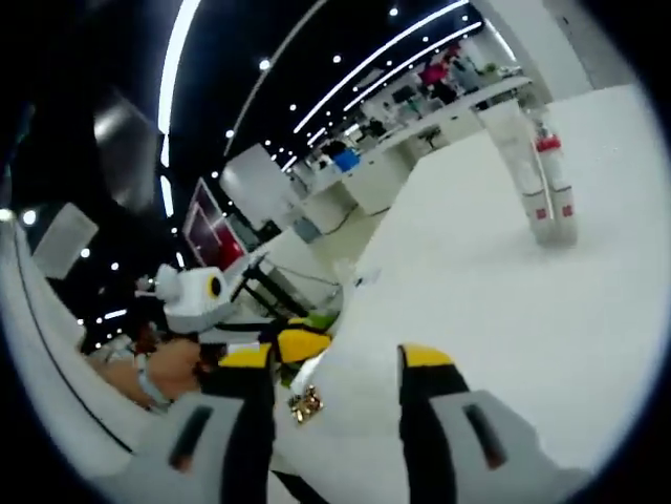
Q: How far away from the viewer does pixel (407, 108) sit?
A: around 4.406 m
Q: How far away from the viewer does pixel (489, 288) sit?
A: around 0.233 m
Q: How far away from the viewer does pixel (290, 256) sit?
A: around 1.944 m
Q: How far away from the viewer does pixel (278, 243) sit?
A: around 1.897 m
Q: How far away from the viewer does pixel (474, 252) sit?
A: around 0.299 m
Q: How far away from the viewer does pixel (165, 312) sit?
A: around 0.177 m
